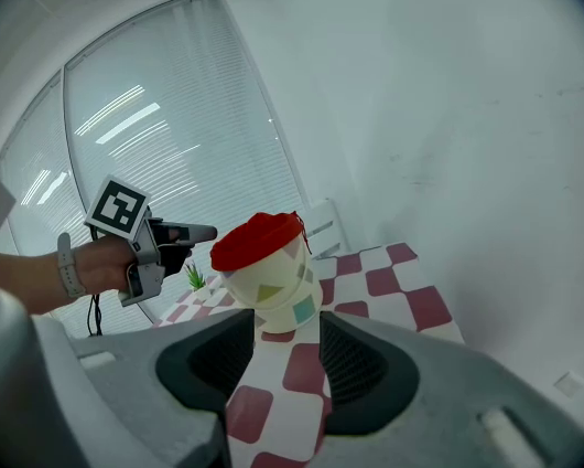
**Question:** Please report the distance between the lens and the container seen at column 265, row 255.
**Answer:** About 24.9 centimetres.

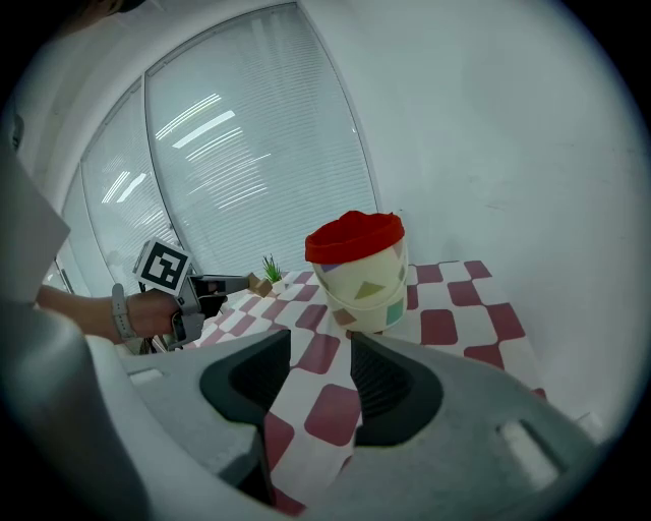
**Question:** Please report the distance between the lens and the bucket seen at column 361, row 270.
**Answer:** About 22.5 centimetres.

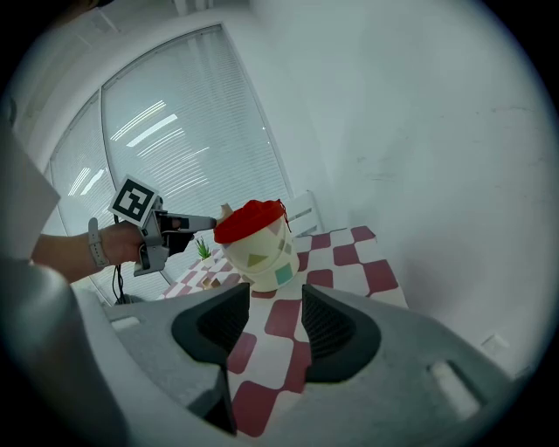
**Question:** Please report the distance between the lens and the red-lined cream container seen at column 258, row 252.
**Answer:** About 27.6 centimetres.

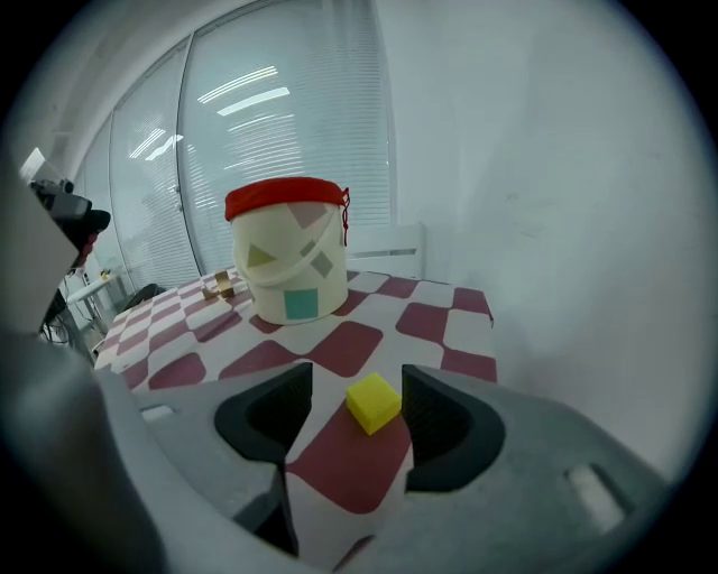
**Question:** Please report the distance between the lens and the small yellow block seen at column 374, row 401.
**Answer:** About 10.7 centimetres.

